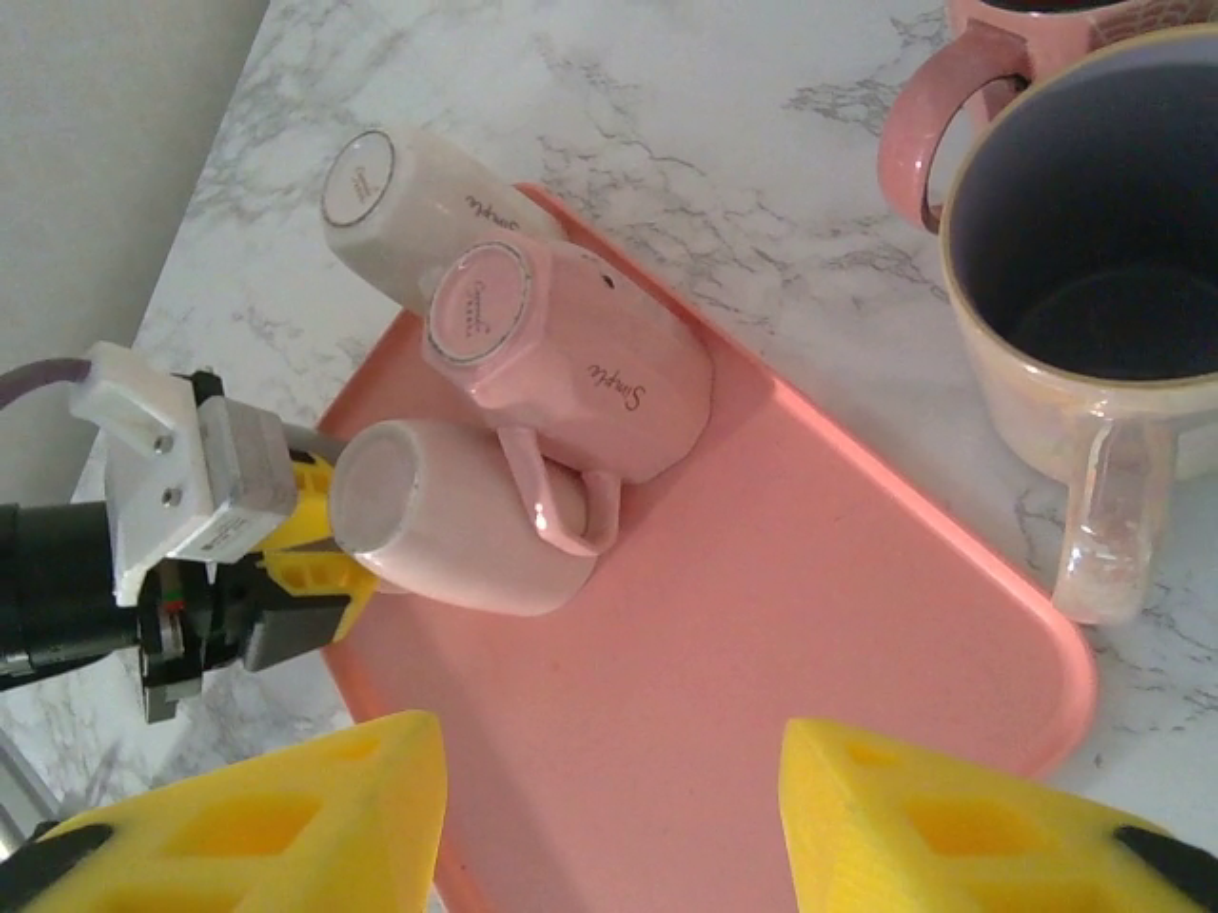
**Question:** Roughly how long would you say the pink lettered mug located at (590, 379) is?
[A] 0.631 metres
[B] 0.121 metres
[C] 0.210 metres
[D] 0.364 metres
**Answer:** [B] 0.121 metres

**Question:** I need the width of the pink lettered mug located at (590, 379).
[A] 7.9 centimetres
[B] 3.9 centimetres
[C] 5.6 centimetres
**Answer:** [A] 7.9 centimetres

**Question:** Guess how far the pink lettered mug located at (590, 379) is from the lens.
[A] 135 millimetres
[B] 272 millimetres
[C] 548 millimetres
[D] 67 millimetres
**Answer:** [B] 272 millimetres

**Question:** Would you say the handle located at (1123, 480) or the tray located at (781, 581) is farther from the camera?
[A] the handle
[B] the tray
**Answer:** [B] the tray

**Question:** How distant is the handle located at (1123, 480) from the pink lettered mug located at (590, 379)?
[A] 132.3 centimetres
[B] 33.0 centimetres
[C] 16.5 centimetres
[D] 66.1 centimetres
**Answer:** [C] 16.5 centimetres

